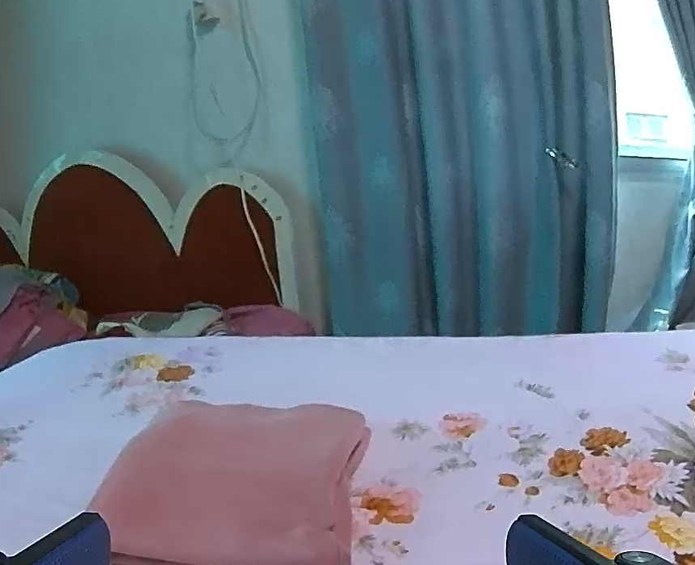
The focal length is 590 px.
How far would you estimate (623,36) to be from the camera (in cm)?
146.4

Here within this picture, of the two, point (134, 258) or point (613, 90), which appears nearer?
point (613, 90)

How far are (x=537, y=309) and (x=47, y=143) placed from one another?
172.9 centimetres

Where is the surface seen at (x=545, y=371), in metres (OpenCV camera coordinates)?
(0.246, 0.104, 0.710)

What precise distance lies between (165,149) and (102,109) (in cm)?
29.0

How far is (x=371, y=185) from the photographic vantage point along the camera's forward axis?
166.5cm

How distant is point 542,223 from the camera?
1603mm

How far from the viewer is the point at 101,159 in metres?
1.846

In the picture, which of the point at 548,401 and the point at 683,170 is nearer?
the point at 548,401

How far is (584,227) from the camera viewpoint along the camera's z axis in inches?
61.84

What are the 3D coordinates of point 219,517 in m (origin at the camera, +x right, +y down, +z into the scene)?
(-0.101, 0.186, 0.443)

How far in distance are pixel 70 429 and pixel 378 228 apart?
1.141 m

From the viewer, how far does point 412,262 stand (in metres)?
1.687

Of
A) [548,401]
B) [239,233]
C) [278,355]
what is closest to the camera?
[548,401]

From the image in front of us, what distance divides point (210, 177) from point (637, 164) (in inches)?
50.34

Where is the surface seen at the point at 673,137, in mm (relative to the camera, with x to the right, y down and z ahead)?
(940, -446, 1523)

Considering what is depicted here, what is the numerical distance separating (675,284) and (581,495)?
1333 mm

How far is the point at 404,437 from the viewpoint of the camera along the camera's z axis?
1.904 ft

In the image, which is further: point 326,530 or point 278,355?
point 278,355

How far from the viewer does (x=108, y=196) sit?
6.108 feet

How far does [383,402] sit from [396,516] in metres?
0.238

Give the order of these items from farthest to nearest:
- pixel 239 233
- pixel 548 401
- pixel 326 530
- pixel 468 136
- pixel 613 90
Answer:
pixel 239 233
pixel 468 136
pixel 613 90
pixel 548 401
pixel 326 530

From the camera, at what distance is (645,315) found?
1.619 m
